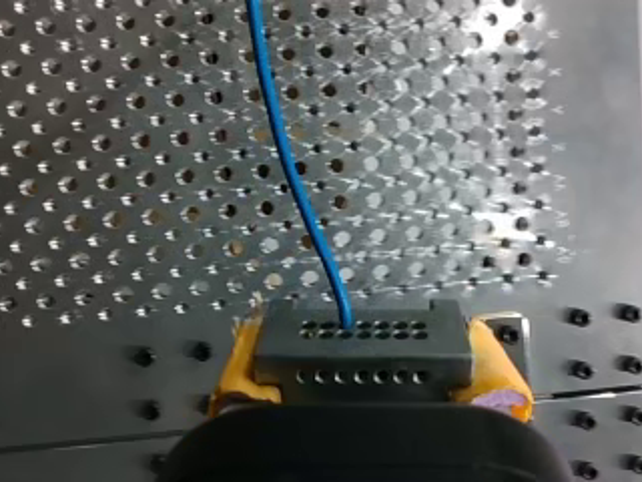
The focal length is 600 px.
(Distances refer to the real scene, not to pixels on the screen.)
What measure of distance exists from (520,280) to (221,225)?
0.550 ft

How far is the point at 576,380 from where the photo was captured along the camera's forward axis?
338 millimetres

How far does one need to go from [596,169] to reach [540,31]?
8.1cm

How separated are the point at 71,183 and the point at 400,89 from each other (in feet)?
0.594

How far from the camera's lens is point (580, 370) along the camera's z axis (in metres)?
0.335

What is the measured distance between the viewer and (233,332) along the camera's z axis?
0.332 meters

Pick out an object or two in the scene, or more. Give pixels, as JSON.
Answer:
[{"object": "dark connector", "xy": [362, 348]}]

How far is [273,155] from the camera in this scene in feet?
1.068

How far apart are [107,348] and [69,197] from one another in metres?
0.082

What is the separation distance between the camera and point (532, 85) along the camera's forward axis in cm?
32.5

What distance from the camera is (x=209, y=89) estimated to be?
12.65 inches

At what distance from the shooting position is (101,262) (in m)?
0.328

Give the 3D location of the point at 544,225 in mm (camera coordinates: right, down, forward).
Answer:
(124, -8, 331)

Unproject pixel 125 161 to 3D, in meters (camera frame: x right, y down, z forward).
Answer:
(-0.103, -0.042, 0.327)

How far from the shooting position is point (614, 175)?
1.080 feet
